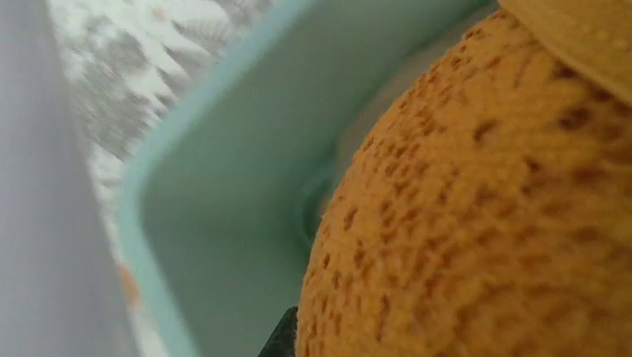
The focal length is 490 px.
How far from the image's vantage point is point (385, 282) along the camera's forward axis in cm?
6.0

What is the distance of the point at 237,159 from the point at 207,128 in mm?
27

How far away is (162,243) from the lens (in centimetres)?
17.4

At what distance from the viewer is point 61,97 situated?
42.8 centimetres

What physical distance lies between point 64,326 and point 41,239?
0.233 feet

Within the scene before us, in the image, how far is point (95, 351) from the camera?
0.375 m

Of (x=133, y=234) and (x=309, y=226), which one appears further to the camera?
(x=309, y=226)

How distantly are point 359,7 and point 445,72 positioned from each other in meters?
0.098

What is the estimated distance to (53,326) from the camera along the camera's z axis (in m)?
0.366

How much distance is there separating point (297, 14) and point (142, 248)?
9.5 cm

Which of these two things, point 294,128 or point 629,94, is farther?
point 294,128

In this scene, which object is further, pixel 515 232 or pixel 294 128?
pixel 294 128

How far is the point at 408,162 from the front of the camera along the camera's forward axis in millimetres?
65

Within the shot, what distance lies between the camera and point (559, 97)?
5.6 centimetres

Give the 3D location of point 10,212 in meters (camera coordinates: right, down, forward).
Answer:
(-0.237, 0.026, 0.379)

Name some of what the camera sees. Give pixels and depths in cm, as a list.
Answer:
- bra [562,227]: 5.1 cm

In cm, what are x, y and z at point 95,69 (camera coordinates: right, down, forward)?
(-18.6, -9.3, 40.7)

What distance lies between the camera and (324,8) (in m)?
0.150
